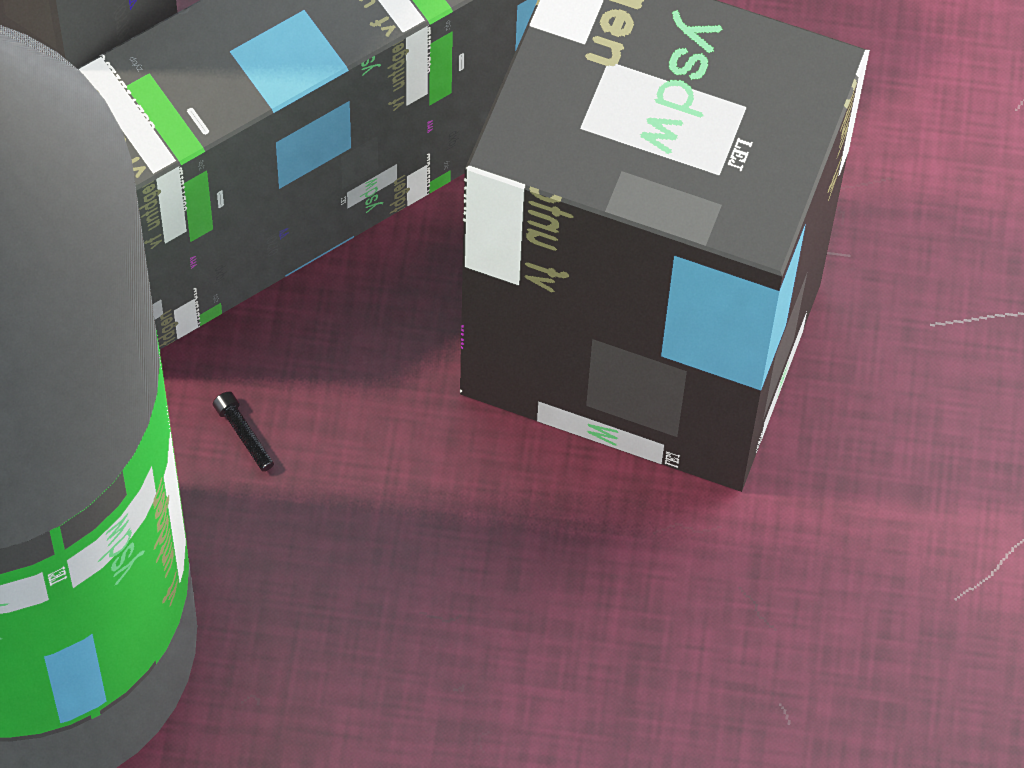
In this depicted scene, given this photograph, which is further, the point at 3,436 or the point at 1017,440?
the point at 1017,440

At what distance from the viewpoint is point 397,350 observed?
1009 mm

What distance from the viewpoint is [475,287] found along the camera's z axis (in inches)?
37.18

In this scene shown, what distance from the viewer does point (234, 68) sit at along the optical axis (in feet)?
3.088

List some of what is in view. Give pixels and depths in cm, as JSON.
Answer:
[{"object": "box", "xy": [653, 223], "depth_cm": 88.6}]

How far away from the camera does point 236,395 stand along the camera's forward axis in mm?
1003

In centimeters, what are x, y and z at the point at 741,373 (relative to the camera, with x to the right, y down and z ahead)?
(5.6, -0.3, 93.3)

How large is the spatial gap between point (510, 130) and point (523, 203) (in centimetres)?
1.7

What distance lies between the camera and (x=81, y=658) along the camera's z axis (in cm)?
88.5

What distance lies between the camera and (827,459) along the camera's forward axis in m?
0.998

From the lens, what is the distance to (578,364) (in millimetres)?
961

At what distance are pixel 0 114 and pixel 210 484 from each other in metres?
0.279

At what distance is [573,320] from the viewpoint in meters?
0.941

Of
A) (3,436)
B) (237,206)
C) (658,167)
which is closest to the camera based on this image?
(3,436)

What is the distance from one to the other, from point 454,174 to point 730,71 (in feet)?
0.469

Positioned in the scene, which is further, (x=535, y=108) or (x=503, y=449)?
(x=503, y=449)

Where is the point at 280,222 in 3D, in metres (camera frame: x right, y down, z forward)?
(-0.060, -0.042, 0.989)

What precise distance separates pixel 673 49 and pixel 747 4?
0.156 meters
